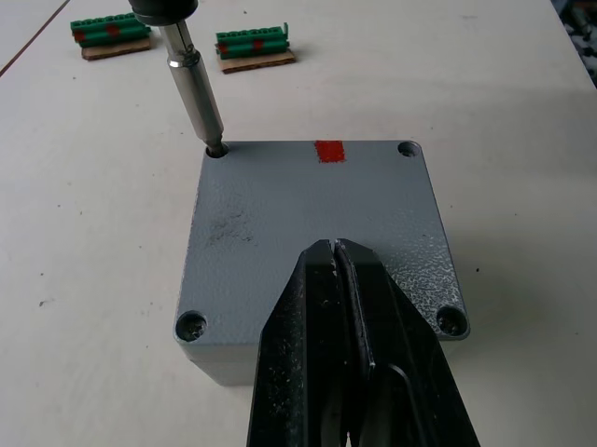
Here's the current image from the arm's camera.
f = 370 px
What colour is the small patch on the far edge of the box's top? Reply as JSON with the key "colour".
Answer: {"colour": "red"}
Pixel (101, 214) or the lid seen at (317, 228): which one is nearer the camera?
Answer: the lid seen at (317, 228)
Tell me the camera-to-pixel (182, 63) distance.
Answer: 9.5 cm
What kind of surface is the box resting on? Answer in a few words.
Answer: A pale, off-white tabletop
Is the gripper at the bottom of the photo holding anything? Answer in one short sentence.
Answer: No, its fingers look closed with nothing visible between them.
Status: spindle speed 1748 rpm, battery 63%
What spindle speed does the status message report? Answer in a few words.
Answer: 1748 rpm
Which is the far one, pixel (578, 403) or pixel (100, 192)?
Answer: pixel (100, 192)
